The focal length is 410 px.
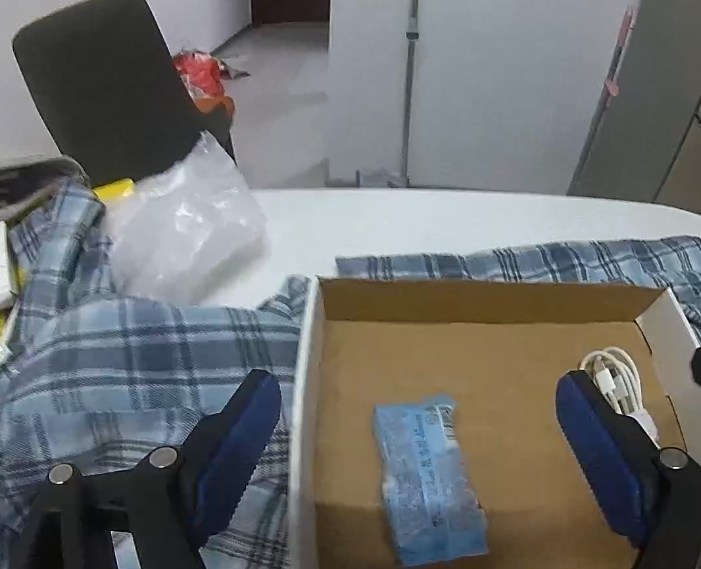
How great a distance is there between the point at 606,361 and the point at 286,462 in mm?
191

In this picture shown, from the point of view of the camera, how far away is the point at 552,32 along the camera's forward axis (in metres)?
0.922

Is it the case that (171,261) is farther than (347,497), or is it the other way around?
(171,261)

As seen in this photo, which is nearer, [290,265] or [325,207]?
[290,265]

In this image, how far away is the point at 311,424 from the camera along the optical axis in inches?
7.26

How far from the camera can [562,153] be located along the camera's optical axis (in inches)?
48.03

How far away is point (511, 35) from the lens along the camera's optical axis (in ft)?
3.146

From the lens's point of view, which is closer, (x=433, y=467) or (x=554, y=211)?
(x=433, y=467)

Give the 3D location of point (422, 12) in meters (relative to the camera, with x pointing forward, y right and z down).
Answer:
(0.957, 0.177, -0.783)

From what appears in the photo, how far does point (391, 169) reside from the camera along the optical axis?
138.5 cm

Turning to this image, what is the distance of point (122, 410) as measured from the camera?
164 mm

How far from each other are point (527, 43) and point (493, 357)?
1149 millimetres

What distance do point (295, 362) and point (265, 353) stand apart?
17mm

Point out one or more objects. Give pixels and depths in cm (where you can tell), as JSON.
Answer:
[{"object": "white worktop", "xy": [419, 215], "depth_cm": 32.7}, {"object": "cardboard box", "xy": [304, 445], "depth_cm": 16.4}, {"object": "blue packet", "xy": [429, 478], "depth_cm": 15.9}, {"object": "clear plastic bag", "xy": [181, 229]}]

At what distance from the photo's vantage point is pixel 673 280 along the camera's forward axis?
0.876ft

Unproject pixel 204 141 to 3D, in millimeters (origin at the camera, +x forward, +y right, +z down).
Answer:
(297, -121, -112)

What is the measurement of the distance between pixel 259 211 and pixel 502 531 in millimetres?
276

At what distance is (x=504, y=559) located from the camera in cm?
15.3
